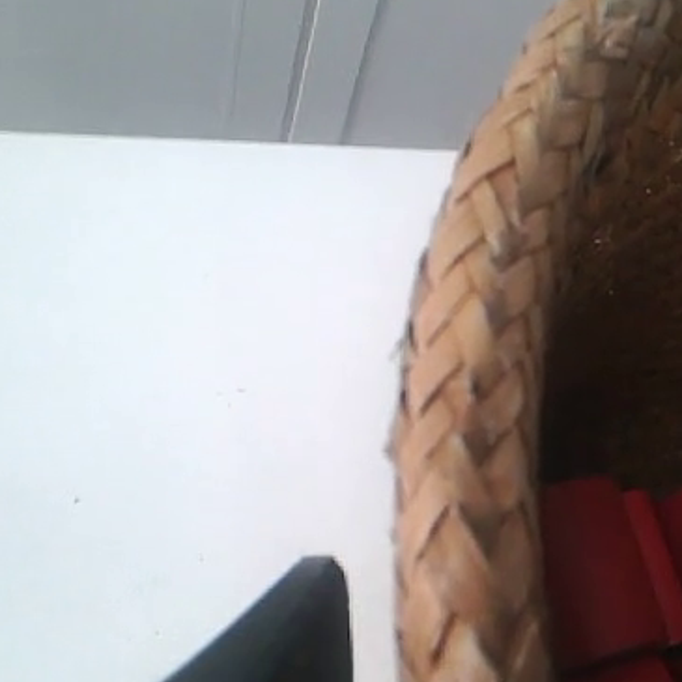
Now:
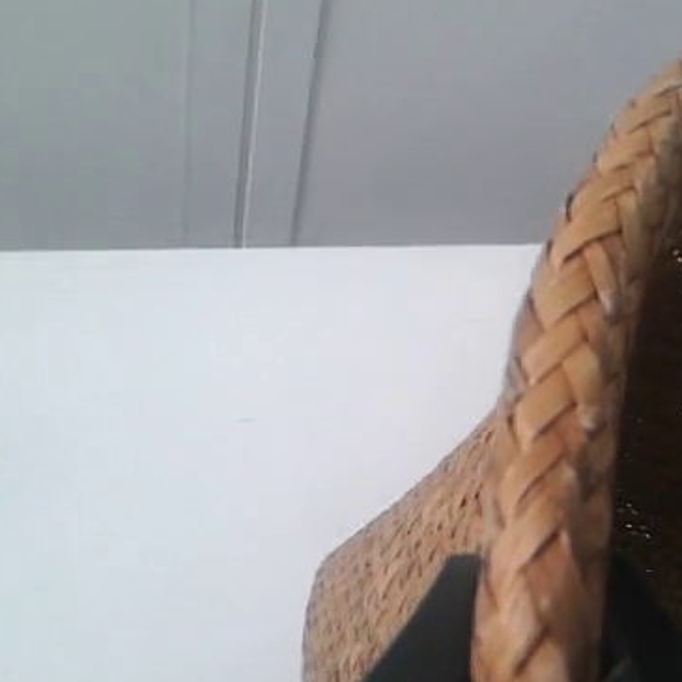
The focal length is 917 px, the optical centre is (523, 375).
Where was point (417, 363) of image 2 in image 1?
hidden
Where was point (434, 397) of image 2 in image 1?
hidden
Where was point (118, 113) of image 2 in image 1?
out of view
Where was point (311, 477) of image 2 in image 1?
hidden
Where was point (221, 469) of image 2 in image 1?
[364, 513]
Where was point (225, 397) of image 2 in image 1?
[365, 382]
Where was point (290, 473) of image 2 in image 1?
hidden
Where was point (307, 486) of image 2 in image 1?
hidden
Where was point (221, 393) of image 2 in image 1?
[359, 375]
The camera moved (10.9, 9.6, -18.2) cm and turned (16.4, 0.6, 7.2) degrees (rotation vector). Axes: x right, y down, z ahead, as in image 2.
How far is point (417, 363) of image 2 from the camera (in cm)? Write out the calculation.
Match in image 1: hidden, so can't triangulate
Depth by eye: about 57.4 cm
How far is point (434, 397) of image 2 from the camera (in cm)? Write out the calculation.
Match in image 1: hidden, so can't triangulate
Depth by eye: about 55.7 cm
